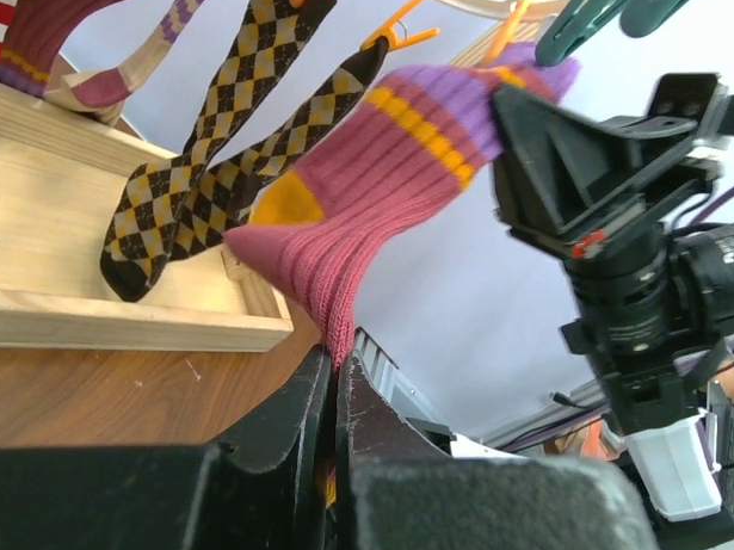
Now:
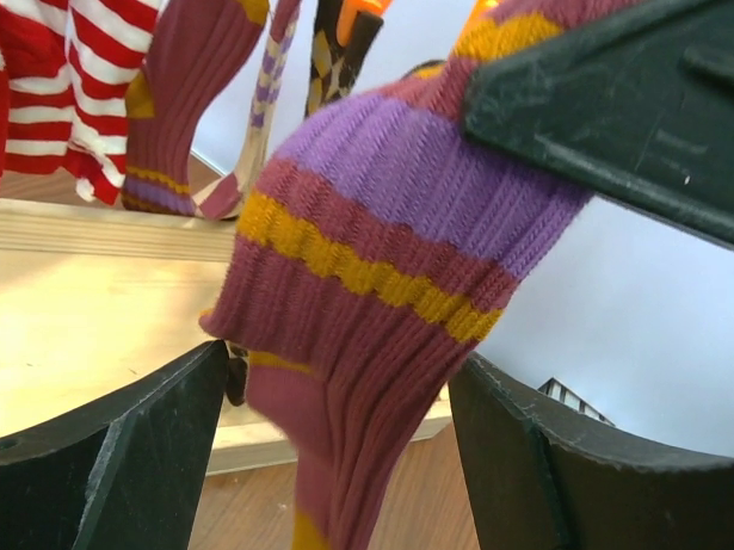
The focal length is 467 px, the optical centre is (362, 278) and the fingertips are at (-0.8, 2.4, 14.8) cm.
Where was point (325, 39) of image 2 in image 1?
out of view
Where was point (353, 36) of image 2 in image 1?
[309, 3]
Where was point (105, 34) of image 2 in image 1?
out of view
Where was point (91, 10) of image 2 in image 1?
out of view
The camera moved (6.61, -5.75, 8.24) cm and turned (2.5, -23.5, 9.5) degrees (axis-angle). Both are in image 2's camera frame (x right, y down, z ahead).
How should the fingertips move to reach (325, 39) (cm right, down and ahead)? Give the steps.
Match in image 1: out of view, so can't triangulate
Depth ≈ 27.4 cm
Right of the camera = (x − centre x) × depth / focal length = (325 − 362) × 27.4 / 467 = -2.2 cm
Down from the camera = (y − centre y) × depth / focal length = (39 − 278) × 27.4 / 467 = -14.0 cm
From the fingertips = (right, down, depth) − fingertips = (-2.2, -14.0, 27.4) − (-0.8, 2.4, 14.8) = (-1.4, -16.4, 12.6) cm
Between the fingers? no
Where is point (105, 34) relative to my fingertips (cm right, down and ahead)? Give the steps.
Match in image 1: out of view, so can't triangulate
Depth ≈ 28.1 cm
Right of the camera ≈ -15.7 cm
Down from the camera ≈ -14.9 cm
From the fingertips = (right, down, depth) − fingertips = (-15.7, -14.9, 28.1) − (-0.8, 2.4, 14.8) = (-14.9, -17.3, 13.3) cm
Between the fingers? no
